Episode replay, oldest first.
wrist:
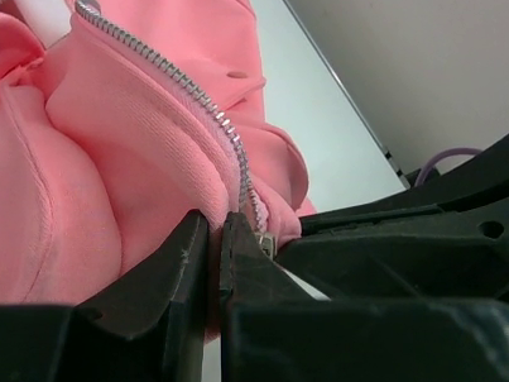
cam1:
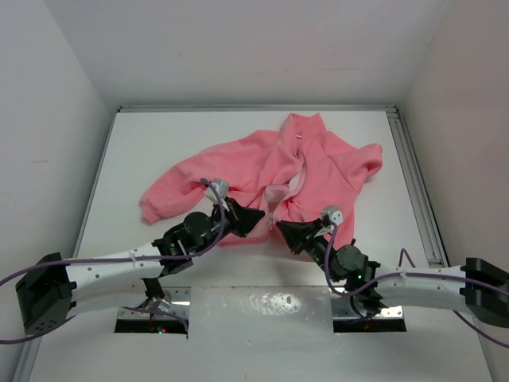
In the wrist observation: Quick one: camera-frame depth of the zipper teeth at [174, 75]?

Roughly 0.15 m

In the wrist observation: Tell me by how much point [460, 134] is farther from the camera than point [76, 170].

Roughly 0.52 m

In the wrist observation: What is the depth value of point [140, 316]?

Roughly 0.07 m

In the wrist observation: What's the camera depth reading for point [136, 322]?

Roughly 0.07 m

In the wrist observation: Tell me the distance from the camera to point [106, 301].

Roughly 0.08 m

